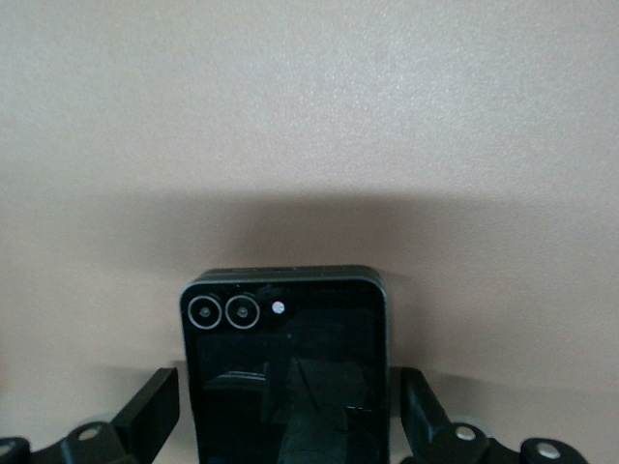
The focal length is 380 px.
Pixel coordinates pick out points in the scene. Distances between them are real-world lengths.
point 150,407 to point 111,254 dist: 5.6 cm
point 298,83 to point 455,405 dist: 12.8 cm
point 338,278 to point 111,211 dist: 8.5 cm
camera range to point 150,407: 12.6 cm
